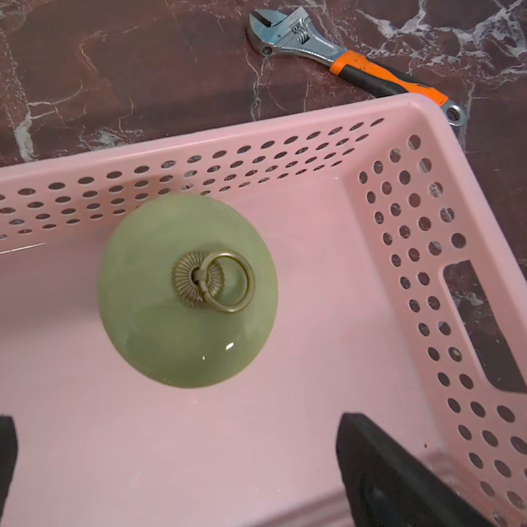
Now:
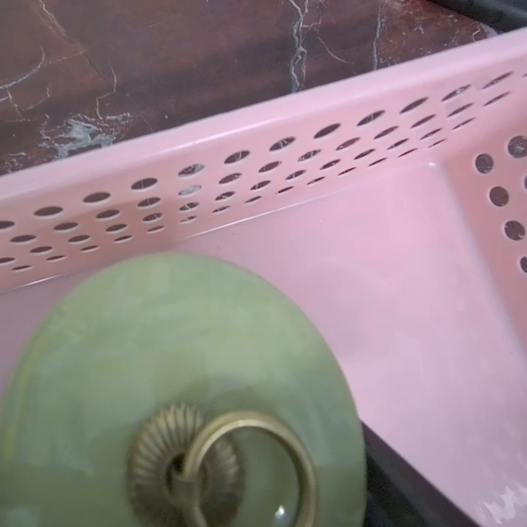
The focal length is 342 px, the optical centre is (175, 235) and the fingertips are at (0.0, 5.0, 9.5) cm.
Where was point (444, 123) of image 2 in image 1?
[335, 149]
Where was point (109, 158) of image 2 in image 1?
[140, 149]
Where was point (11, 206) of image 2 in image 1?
[80, 171]
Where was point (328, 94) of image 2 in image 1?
[267, 124]
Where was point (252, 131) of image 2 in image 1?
[227, 139]
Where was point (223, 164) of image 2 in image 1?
[211, 158]
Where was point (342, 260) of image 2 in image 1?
[281, 234]
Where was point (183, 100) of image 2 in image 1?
[179, 124]
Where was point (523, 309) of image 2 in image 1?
[385, 266]
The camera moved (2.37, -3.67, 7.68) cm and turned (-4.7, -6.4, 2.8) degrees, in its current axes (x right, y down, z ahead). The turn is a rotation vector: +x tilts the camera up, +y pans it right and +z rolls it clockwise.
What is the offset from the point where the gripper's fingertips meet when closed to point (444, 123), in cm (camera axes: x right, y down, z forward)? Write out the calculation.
Match in image 1: (335, 149)
Lens distortion: small
Without the rotation = (335, 149) rotated by (4.7, 6.4, -2.8) degrees = (384, 103)
Disparity in x = 384 - 444 = -60 px
Pixels from centre = 384 - 175 = 209 px
Depth = (focal length × move right - pixels from centre × move ahead) / disparity = (342 × 2.37 - 209 × 7.68) / (-60) = (810.54 - 1605.12) / (-60) = -794.58 / (-60) = 13.2 cm
Right of the camera ≈ 10.4 cm
Down from the camera ≈ -4.1 cm
From the fingertips = (right, down, depth) - fingertips = (10.4, -4.1, 13.2) - (0.0, 5.0, 9.5) = (10.4, -9.1, 3.7) cm
Between the fingers? no
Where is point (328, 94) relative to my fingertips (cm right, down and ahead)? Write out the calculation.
Match in image 1: (267, 124)
Lens distortion: small
Without the rotation = (267, 124) rotated by (4.7, 6.4, -2.8) degrees = (306, 81)
Disparity in x = 306 - 328 = -22 px
Pixels from centre = 306 - 175 = 131 px
Depth = (focal length × move right - pixels from centre × move ahead) / disparity = (342 × 2.37 - 131 × 7.68) / (-22) = (810.54 - 1006.08) / (-22) = -195.54 / (-22) = 8.9 cm
Right of the camera ≈ 4.0 cm
Down from the camera ≈ -3.4 cm
From the fingertips = (right, down, depth) - fingertips = (4.0, -3.4, 8.9) - (0.0, 5.0, 9.5) = (4.0, -8.4, -0.6) cm
Between the fingers? no
